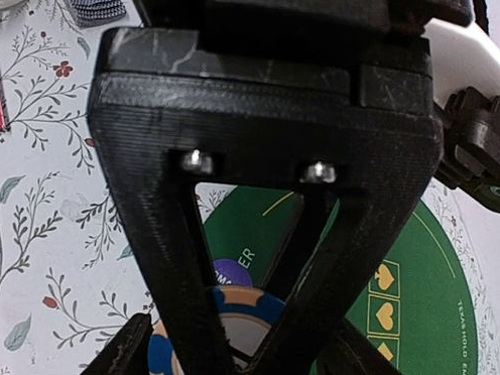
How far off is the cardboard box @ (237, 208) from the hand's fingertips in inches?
There isn't a cardboard box in this view.
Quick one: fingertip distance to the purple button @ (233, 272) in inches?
7.2 in away.
